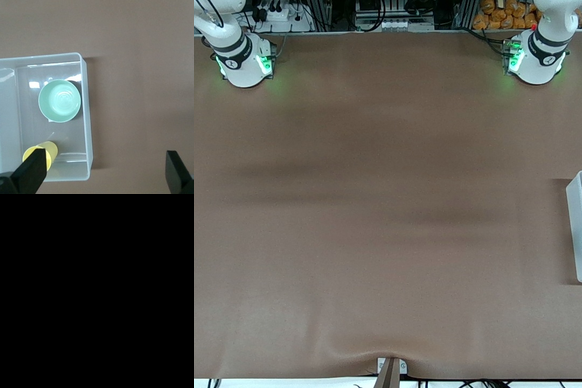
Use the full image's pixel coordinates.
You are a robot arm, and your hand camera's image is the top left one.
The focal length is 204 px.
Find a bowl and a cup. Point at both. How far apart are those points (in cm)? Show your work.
Bowl: at (60, 99), depth ≈ 60.8 cm
Cup: at (52, 149), depth ≈ 56.0 cm
Offset in the image plane ≈ 13.3 cm
Depth offset = 60.8 − 56.0 = 4.8 cm
Straight-line distance = √(offset in the image plane² + depth offset²) = √(13.3² + 4.8²) = 14.1 cm
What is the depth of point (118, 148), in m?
0.598
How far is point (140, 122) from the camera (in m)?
0.596
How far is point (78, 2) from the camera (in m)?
0.607
